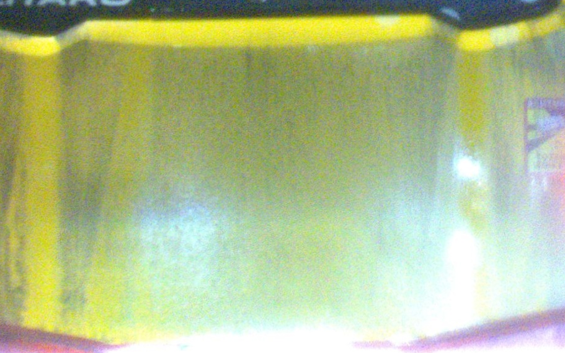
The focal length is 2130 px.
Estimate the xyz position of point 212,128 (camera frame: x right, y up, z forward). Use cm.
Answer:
(-21, 14, 652)

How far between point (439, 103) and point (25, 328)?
1.44m

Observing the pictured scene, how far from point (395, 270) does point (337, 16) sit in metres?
0.79

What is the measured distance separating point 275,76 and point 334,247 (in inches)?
21.7

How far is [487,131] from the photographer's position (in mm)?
6492

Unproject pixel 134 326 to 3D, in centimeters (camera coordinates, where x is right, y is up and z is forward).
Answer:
(-45, -45, 655)

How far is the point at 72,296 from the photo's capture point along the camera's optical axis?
6.58 meters

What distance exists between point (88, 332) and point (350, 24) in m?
1.24

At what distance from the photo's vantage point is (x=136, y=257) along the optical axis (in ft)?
21.5

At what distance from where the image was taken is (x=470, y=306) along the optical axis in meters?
6.55

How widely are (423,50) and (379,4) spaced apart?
196 millimetres

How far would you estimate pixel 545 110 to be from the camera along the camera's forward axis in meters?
6.52

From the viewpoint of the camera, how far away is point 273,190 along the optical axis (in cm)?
653

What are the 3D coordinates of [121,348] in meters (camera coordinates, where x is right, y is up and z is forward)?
(-0.49, -0.52, 6.56)

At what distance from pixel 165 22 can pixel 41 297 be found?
0.92 meters

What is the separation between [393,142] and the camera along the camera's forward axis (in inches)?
258

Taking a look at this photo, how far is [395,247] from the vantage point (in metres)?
6.53

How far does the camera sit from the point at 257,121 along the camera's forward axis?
21.4 feet
